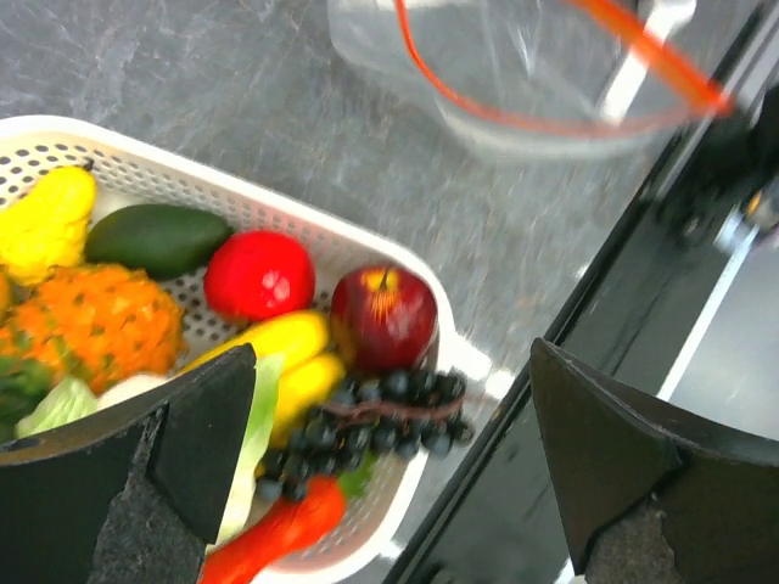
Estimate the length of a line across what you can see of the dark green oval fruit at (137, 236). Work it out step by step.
Real size ≈ 8.4 cm
Endpoints: (92, 227), (213, 251)
Size in the image = √((213 - 92)² + (251 - 227)²) = 123 px
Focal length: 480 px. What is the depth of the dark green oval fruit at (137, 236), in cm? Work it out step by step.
Depth = focal length × real size / size in the image = 480 × 8.4 / 123 = 32.8 cm
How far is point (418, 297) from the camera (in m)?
0.317
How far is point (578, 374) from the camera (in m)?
0.112
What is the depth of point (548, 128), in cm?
50.0
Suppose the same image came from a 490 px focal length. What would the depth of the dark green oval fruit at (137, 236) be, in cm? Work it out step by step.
Depth = focal length × real size / size in the image = 490 × 8.4 / 123 = 33.5 cm
